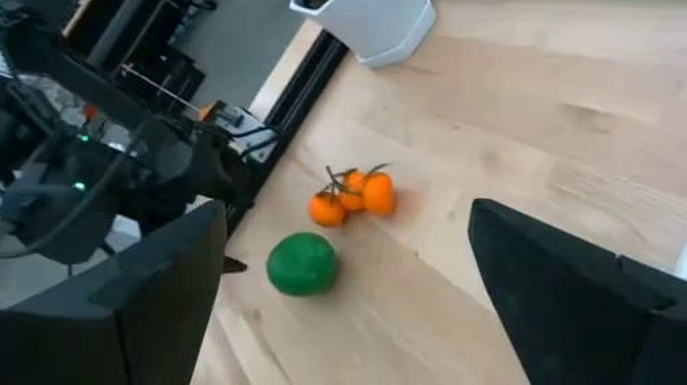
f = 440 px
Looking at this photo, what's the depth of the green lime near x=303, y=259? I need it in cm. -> 46.1
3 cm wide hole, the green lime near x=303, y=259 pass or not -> Nope
